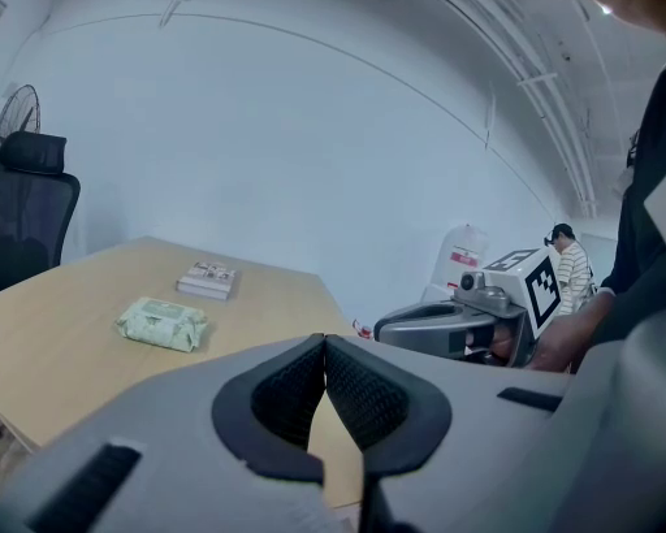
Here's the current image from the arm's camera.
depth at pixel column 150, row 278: 0.51 m
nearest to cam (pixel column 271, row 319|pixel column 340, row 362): pixel column 340, row 362
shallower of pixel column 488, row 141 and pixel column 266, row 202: pixel column 266, row 202
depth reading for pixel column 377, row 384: 0.07 m
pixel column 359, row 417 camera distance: 0.08 m
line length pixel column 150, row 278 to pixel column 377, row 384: 0.76 m
